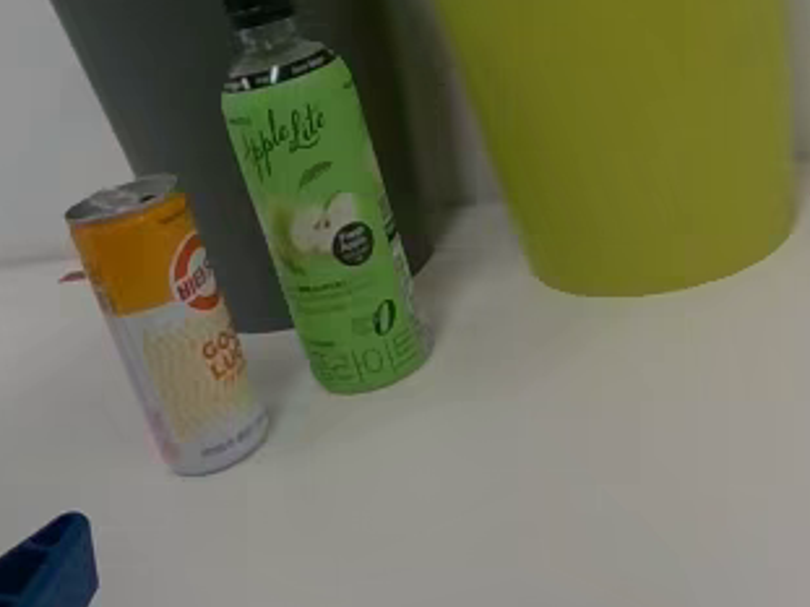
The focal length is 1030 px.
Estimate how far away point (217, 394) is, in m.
0.468
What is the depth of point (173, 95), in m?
0.544
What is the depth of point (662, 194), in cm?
51.2
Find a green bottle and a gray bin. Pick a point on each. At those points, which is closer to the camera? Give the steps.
Green bottle: at (300, 139), depth ≈ 46.5 cm
Gray bin: at (157, 53), depth ≈ 53.3 cm
Depths: 46.5 < 53.3
Closer: green bottle
